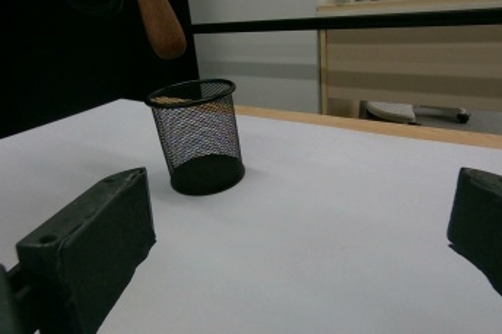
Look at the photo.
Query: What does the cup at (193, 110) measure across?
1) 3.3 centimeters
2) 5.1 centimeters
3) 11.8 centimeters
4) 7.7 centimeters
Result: 4
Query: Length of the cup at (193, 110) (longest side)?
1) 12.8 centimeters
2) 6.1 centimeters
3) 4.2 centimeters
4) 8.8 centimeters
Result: 1
